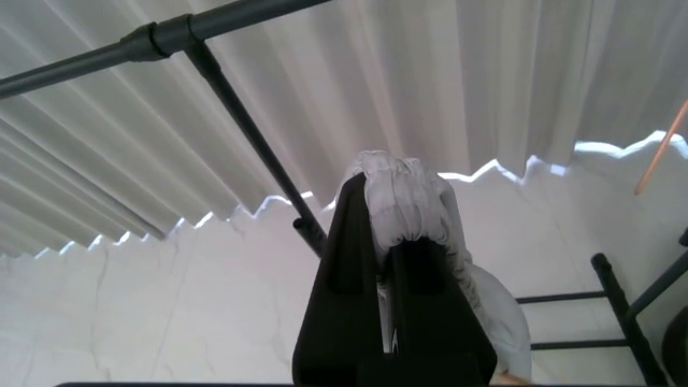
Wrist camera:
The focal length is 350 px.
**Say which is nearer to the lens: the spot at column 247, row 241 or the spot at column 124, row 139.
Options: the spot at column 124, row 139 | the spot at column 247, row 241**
the spot at column 124, row 139

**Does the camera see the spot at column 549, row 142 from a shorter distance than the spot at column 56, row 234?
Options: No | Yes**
Yes

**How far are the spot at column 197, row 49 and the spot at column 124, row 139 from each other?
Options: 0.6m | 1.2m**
1.2m

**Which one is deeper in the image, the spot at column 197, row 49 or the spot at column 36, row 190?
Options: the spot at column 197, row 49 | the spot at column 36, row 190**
the spot at column 36, row 190

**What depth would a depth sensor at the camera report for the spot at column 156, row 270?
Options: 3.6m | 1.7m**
1.7m

